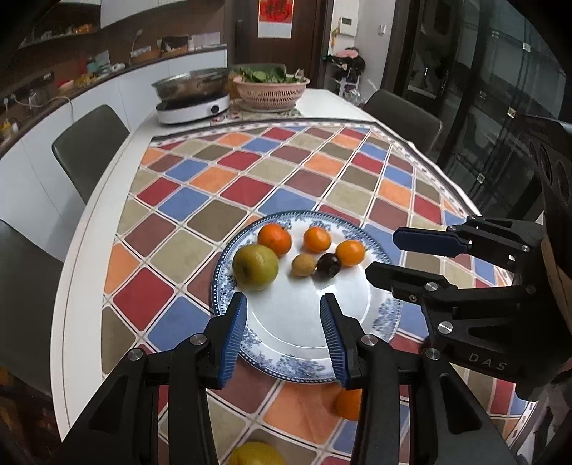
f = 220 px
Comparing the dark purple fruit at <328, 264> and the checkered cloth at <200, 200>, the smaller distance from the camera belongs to the dark purple fruit.
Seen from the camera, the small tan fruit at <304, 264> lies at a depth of twenty-four centimetres.
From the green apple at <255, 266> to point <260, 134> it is forty centimetres.
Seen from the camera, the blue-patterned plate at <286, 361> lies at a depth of eighteen centimetres.
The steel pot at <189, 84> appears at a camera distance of forty-five centimetres.
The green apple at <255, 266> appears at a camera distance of twenty-one centimetres.
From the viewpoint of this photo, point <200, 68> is one hundred eighteen centimetres away.
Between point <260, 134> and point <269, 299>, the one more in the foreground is point <269, 299>.
